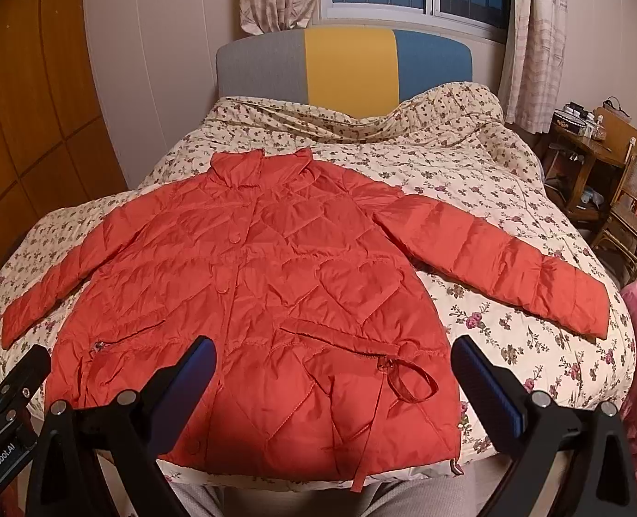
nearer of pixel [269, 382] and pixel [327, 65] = pixel [269, 382]
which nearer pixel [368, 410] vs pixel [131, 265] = pixel [368, 410]
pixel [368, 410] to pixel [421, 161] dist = 0.623 metres
